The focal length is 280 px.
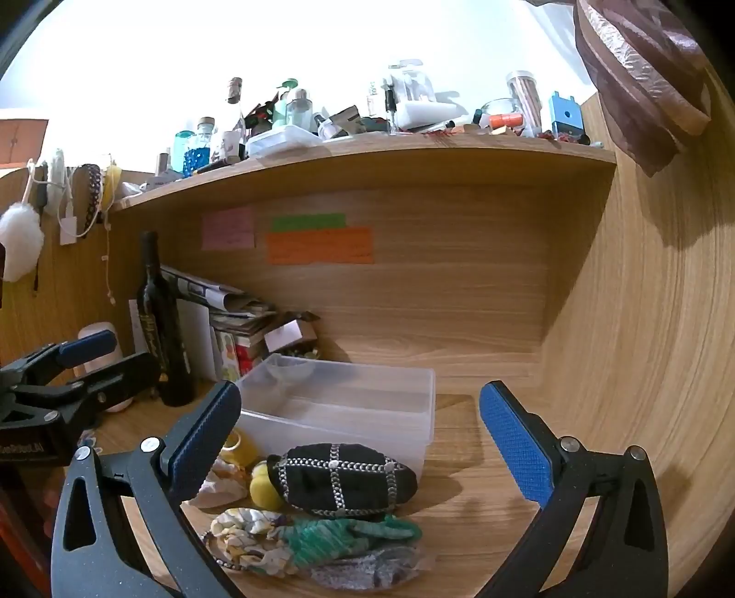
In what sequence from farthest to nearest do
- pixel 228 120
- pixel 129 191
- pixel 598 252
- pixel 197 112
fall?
pixel 197 112 → pixel 129 191 → pixel 228 120 → pixel 598 252

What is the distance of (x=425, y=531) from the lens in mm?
196

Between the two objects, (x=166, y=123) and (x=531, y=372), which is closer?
(x=531, y=372)

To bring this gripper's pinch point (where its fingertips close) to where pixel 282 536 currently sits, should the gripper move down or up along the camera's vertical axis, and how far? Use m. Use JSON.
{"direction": "down", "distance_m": 0.158}

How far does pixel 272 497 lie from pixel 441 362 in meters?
0.38

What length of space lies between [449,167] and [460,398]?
0.35 metres

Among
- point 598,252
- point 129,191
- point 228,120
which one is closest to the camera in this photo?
point 598,252

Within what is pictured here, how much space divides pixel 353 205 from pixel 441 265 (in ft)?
0.60

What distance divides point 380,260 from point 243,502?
41.3 centimetres

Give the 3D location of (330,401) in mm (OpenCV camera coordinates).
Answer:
(-47, 155, 430)

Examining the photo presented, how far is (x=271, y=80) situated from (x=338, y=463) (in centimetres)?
68.2

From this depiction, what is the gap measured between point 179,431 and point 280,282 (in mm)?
483

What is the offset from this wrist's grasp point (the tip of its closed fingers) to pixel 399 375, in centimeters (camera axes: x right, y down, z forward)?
(5.5, 6.5, 26.2)

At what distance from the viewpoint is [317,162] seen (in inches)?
10.67

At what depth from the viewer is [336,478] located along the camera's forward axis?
0.21 meters

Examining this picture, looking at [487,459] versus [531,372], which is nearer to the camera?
[487,459]

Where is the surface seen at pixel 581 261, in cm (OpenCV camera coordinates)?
(30.2, -5.8, 29.7)

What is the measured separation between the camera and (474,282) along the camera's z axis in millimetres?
455

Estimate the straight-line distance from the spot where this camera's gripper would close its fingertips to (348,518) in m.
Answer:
0.16

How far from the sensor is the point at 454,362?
1.614ft

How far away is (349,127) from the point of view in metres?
0.24

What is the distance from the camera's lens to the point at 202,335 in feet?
1.45

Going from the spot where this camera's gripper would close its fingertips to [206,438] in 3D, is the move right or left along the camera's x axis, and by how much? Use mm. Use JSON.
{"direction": "left", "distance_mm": 51}

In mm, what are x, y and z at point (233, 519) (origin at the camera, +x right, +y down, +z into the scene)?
(-115, 196, 183)

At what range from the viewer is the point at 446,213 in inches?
17.29

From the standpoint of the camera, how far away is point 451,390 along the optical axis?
17.98 inches

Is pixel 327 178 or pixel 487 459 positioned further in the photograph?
pixel 327 178
